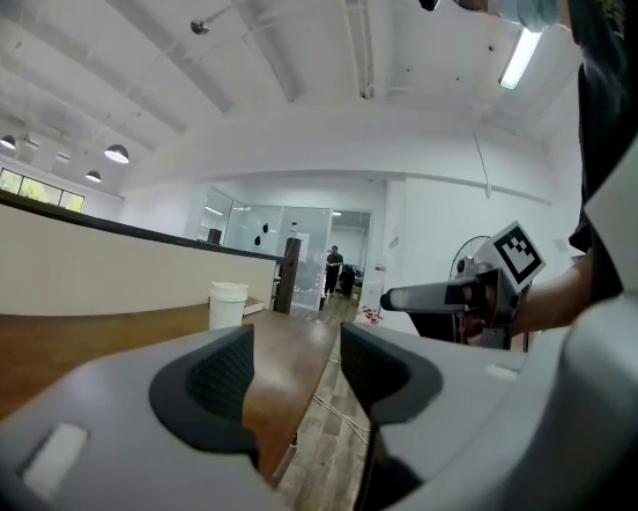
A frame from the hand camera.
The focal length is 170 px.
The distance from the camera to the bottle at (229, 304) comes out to 35 centimeters.
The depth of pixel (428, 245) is 173 centimeters.
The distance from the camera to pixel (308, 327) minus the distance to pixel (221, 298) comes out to 39 centimeters.
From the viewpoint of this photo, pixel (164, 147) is 306 centimeters away.
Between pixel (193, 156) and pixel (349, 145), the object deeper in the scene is pixel (193, 156).
